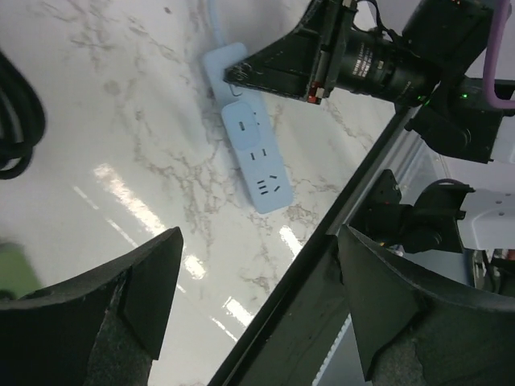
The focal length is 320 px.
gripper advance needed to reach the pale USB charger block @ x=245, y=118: 6.8 in
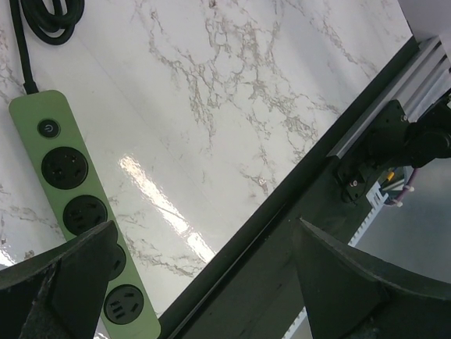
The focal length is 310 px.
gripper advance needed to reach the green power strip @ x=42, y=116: 5.0 in
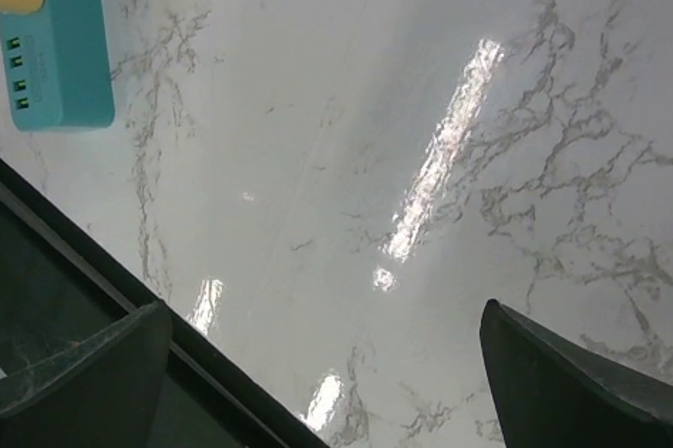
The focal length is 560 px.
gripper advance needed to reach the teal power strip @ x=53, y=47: 6.7 in
